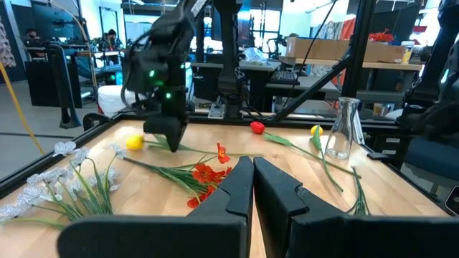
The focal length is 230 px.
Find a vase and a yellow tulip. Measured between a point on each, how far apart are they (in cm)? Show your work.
Vase: at (340, 137), depth ≈ 57.2 cm
Yellow tulip: at (134, 142), depth ≈ 54.5 cm
Offset in the image plane ≈ 49.7 cm
Depth offset = 57.2 − 54.5 = 2.7 cm
Straight-line distance = √(offset in the image plane² + depth offset²) = √(49.7² + 2.7²) = 49.8 cm
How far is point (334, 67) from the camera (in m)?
0.690
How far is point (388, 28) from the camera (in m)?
2.924
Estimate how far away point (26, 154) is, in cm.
223.9
